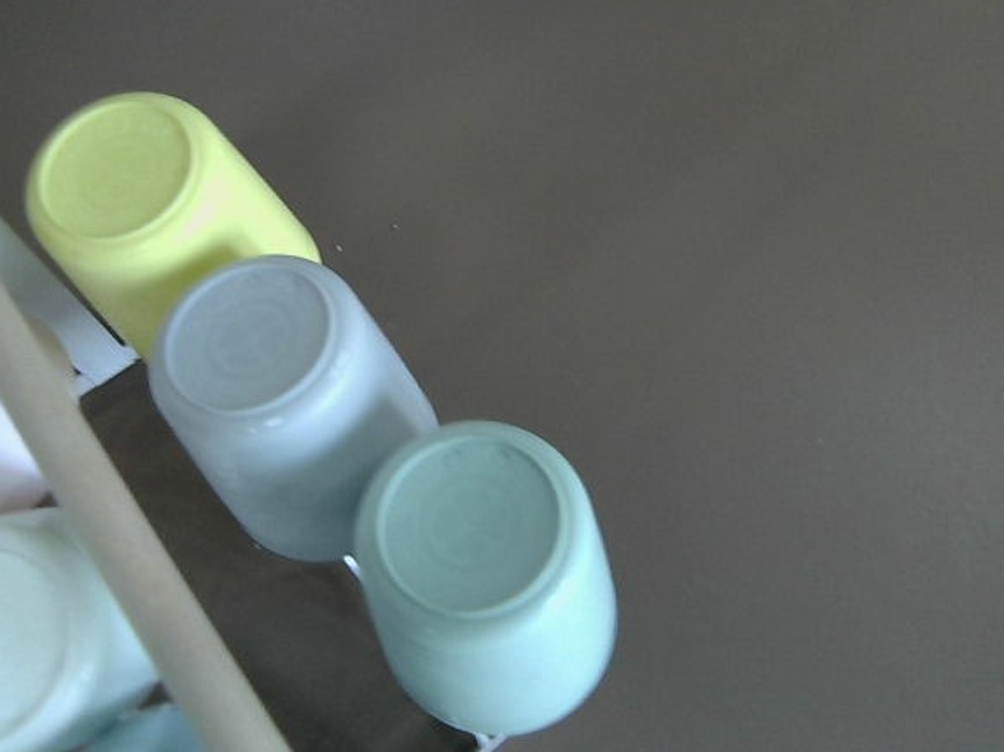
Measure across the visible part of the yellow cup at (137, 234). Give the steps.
True size ~ 5.7 cm
Endpoints: (78, 285), (237, 151)
Size in pixels = sqrt((237 - 78)**2 + (285 - 151)**2) = 208 px
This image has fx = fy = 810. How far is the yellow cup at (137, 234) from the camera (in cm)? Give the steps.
Distance = focal length * true size / size in pixels = 810 * 5.7 / 208 = 22.2 cm
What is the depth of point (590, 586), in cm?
17.9
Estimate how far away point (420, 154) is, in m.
0.412
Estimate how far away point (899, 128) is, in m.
0.421
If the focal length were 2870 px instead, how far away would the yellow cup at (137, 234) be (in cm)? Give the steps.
Distance = focal length * true size / size in pixels = 2870 * 5.7 / 208 = 78.6 cm
